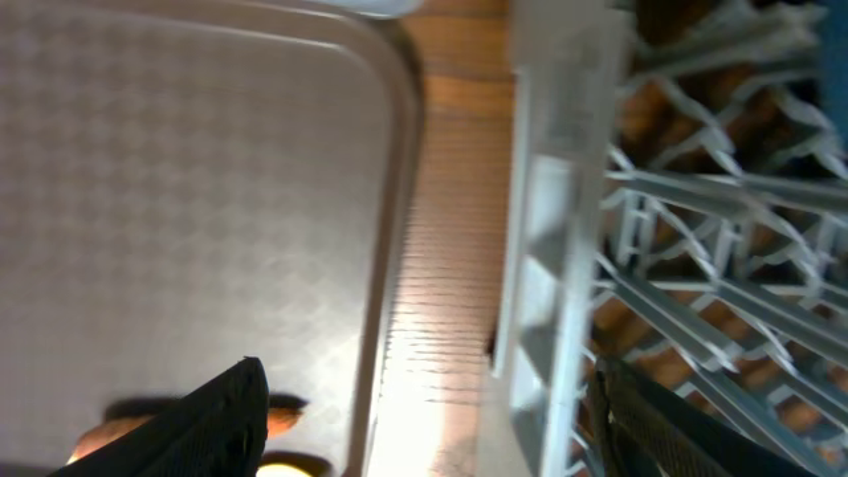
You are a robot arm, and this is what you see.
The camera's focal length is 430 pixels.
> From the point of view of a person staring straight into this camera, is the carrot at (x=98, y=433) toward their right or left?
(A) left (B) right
B
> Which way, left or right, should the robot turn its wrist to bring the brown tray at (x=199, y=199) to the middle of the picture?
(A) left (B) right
A
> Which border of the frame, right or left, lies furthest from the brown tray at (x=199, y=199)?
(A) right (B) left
A
